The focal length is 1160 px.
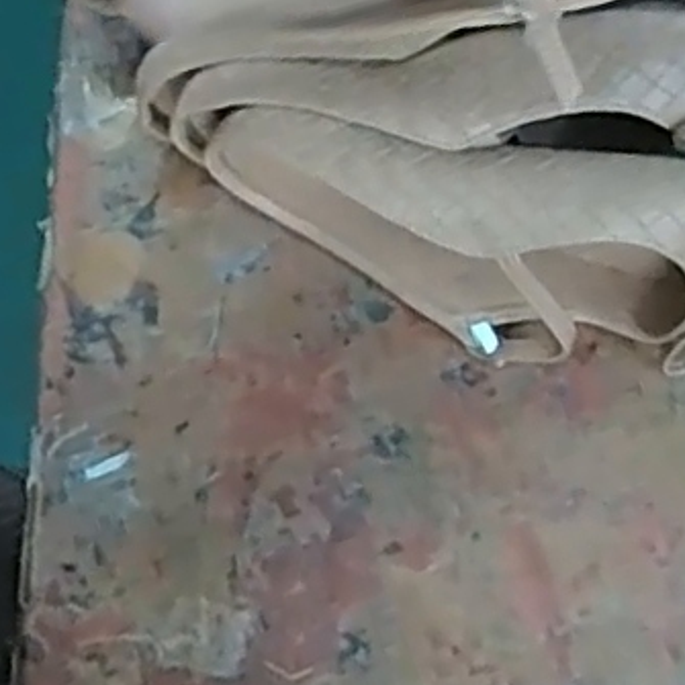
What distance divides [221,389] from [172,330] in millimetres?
30

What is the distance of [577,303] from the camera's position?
427 millimetres

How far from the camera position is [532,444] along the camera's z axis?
0.427 meters

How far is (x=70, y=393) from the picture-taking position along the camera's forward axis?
1.455 ft

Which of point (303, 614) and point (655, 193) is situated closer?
point (655, 193)

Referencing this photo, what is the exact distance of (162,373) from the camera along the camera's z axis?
1.455 ft

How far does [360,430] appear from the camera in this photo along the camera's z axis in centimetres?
43.2

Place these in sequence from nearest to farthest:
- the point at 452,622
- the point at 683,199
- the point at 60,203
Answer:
1. the point at 683,199
2. the point at 452,622
3. the point at 60,203

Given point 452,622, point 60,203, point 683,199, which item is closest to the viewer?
point 683,199

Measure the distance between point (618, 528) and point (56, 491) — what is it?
200 mm

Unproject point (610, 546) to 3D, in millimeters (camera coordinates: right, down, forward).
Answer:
(95, 71, 415)

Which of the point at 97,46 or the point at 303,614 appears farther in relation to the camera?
the point at 97,46

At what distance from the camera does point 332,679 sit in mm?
412

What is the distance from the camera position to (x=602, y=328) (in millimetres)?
428

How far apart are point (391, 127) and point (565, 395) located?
0.409 ft

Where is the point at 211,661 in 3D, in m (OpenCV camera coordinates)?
(-0.043, 0.106, 0.416)

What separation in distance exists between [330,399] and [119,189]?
0.119 meters

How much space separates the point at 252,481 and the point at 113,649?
7.0cm

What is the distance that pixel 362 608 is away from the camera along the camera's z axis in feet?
1.367

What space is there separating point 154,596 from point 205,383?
75 millimetres

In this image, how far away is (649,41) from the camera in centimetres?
37.4

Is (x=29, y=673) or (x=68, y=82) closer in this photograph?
(x=29, y=673)

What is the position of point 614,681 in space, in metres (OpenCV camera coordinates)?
(0.093, 0.113, 0.403)
